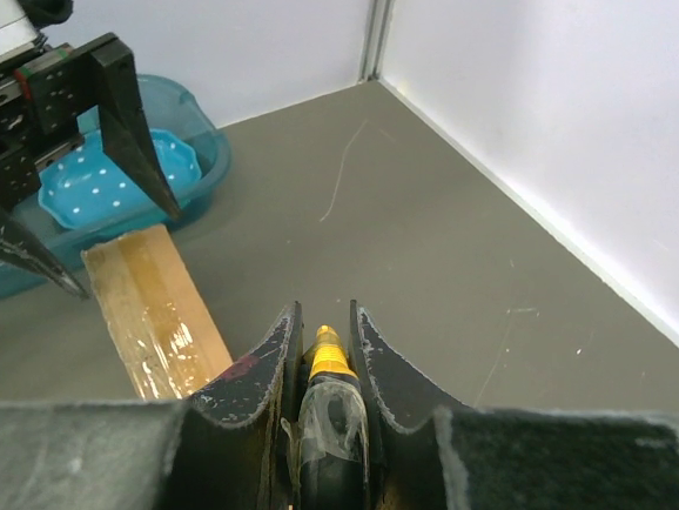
<question>Compute the depth of the spot at (567, 241) in camera coordinates.</question>
<answer>65.7 cm</answer>
<question>Need the farther of the spot at (128, 14) and the spot at (429, 173) from the camera.</question>
<answer>The spot at (429, 173)</answer>
<question>Which of the spot at (606, 148) and the spot at (295, 367) is at the front, depth-wise?</question>
<answer>The spot at (295, 367)</answer>
